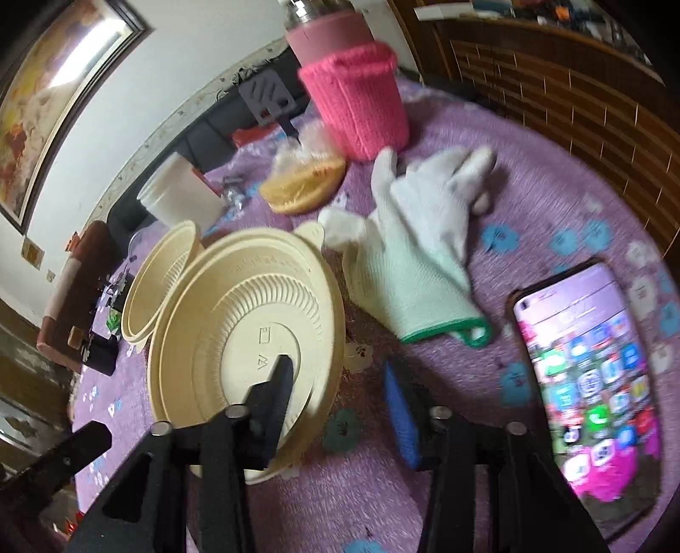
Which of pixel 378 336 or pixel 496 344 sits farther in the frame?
pixel 378 336

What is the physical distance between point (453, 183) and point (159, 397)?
0.768ft

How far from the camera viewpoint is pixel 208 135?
99.2 cm

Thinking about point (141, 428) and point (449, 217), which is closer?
point (449, 217)

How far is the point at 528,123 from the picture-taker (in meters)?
0.528

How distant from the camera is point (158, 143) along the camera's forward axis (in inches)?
42.91

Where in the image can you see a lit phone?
(595, 383)

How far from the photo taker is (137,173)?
1161 millimetres

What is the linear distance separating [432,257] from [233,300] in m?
0.139

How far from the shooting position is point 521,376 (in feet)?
0.337

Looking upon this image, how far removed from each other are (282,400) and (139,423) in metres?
0.258

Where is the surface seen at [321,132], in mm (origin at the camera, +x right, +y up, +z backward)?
(-13, 151, -211)

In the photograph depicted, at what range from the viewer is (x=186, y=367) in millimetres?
164

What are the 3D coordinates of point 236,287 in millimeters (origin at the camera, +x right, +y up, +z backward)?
(-72, 5, -181)

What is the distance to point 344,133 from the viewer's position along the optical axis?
0.204 m

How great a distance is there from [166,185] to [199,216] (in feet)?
0.211

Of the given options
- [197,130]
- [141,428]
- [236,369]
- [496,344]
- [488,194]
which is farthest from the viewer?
[197,130]

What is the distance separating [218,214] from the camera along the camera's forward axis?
1.035 feet

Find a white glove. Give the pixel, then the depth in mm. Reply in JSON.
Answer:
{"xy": [425, 243], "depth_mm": 143}
